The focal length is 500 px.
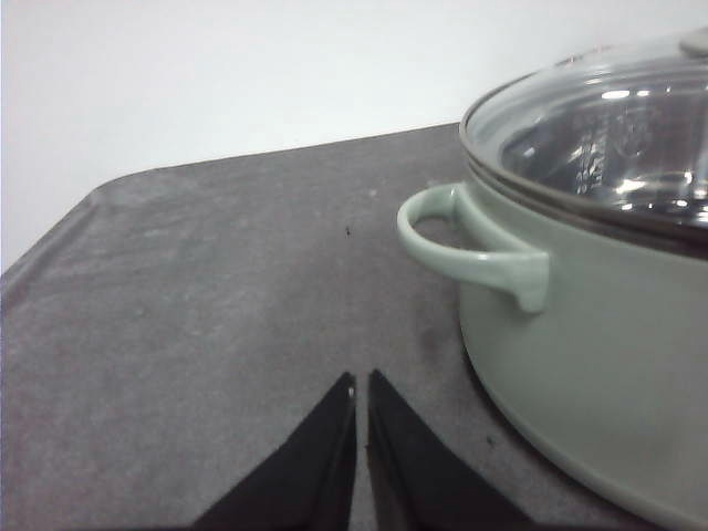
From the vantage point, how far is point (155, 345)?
1.226ft

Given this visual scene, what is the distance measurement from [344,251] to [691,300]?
1.100 ft

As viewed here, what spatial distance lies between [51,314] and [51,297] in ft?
0.116

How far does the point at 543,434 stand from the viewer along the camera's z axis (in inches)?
8.44

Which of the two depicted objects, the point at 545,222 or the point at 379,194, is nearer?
the point at 545,222

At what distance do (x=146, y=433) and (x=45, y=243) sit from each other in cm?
37.4

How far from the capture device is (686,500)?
0.170 m

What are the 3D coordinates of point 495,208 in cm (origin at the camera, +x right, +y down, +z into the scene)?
(4.9, -2.2, 19.3)

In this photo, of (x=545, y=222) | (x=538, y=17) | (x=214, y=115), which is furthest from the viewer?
(x=214, y=115)

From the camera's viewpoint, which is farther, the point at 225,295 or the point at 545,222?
the point at 225,295

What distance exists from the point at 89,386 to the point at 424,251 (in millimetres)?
278

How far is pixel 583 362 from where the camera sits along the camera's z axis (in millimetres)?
177

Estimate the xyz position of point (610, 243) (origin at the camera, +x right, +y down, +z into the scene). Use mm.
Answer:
(72, -6, 151)

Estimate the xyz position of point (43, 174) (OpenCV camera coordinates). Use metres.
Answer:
(-0.474, -0.132, 0.737)

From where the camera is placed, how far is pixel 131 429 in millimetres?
305

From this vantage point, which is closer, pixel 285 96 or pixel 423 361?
pixel 423 361

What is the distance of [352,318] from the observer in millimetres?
369

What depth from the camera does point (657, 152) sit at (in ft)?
1.033

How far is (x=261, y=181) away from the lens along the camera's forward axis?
64.6 centimetres

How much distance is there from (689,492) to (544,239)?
0.097 m

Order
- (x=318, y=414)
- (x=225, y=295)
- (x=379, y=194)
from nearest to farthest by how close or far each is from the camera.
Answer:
(x=318, y=414)
(x=225, y=295)
(x=379, y=194)

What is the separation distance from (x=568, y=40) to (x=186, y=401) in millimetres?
647

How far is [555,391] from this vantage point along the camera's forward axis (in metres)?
0.195
